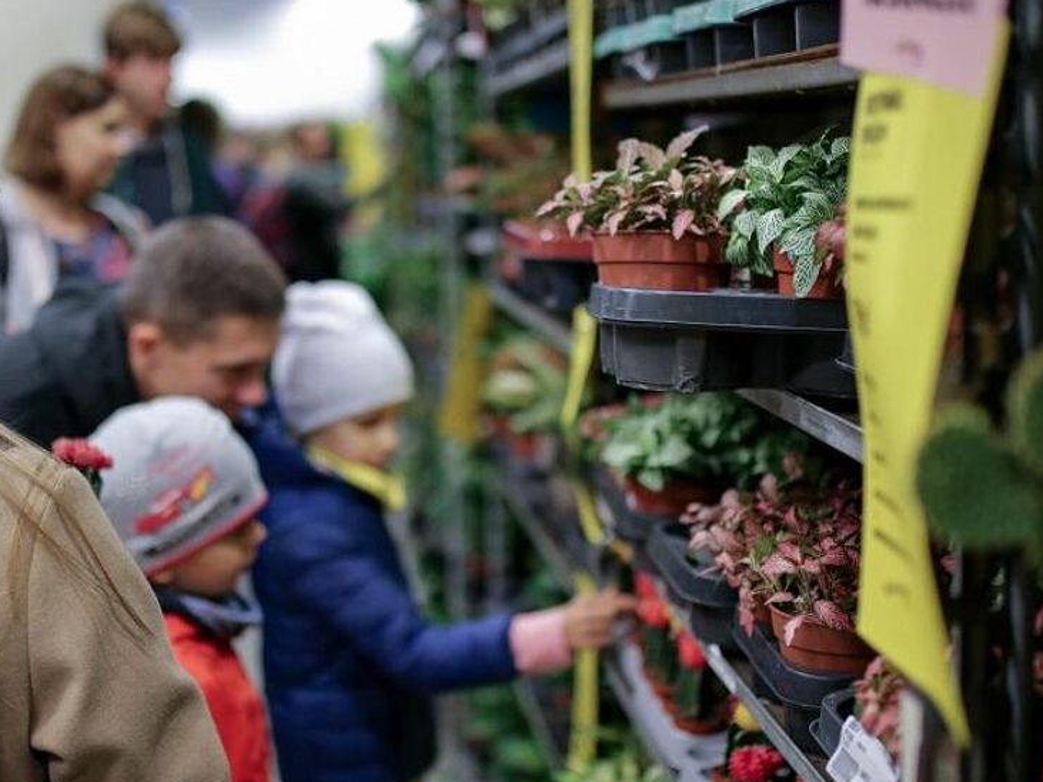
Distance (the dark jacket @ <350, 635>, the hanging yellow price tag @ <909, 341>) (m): 1.39
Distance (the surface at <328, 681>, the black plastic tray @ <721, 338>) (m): 1.01
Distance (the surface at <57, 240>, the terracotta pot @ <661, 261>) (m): 1.74
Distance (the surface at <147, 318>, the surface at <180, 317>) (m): 0.05
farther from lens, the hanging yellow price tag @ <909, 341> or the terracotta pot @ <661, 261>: terracotta pot
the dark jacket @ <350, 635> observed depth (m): 2.72
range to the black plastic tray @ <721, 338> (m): 1.92
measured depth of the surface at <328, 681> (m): 2.79
